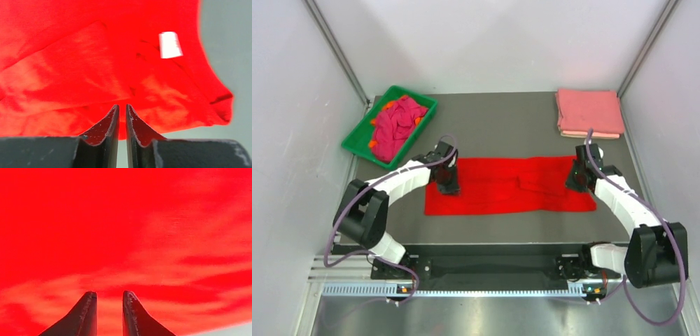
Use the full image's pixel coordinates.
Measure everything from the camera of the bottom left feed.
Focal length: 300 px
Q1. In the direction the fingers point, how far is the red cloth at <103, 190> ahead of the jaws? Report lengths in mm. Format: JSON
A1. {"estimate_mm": 35}

